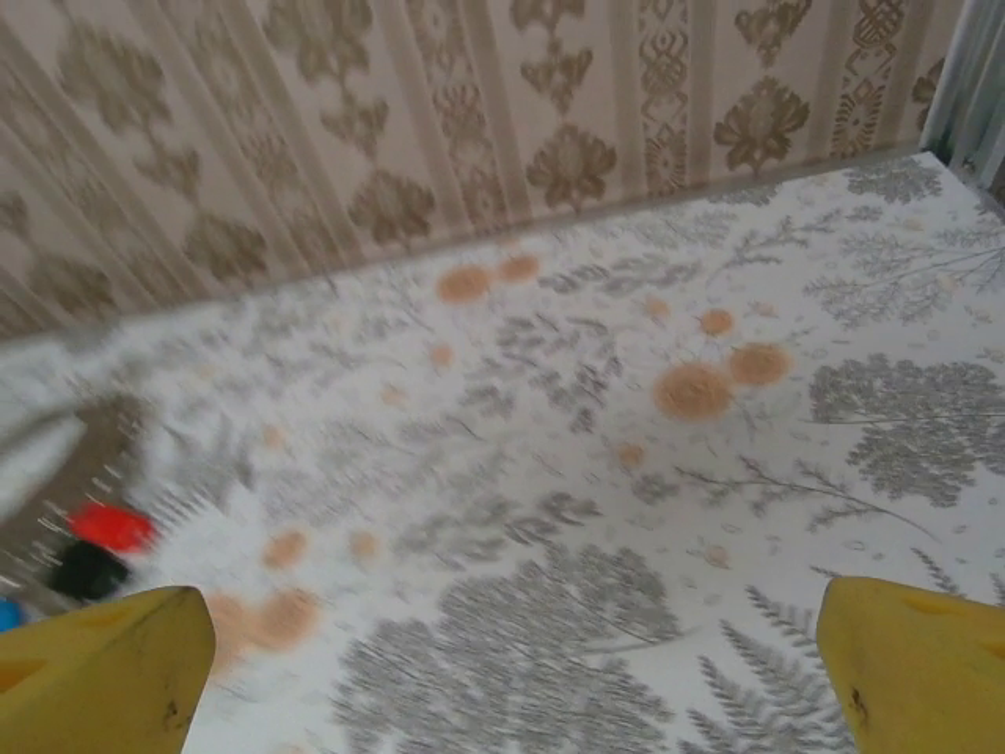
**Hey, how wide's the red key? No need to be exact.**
22 millimeters

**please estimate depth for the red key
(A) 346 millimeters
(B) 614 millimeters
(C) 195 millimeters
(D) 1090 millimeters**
A

